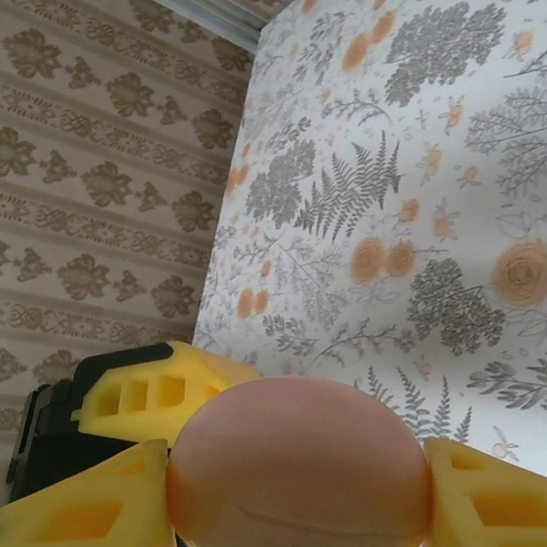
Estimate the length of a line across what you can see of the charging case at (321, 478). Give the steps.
Real size ≈ 4.3 cm
Endpoints: (168, 478), (428, 478)
Size in pixels = 428 − 168 = 260 px
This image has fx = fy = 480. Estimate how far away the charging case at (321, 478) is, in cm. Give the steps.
Distance from the camera = focal length × real size / size in pixels = 480 × 4.3 / 260 = 7.9 cm
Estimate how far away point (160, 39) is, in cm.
74.0
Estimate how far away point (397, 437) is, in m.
0.080
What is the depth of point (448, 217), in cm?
34.4
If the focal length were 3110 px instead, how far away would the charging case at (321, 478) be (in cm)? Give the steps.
Distance from the camera = focal length × real size / size in pixels = 3110 × 4.3 / 260 = 51.4 cm
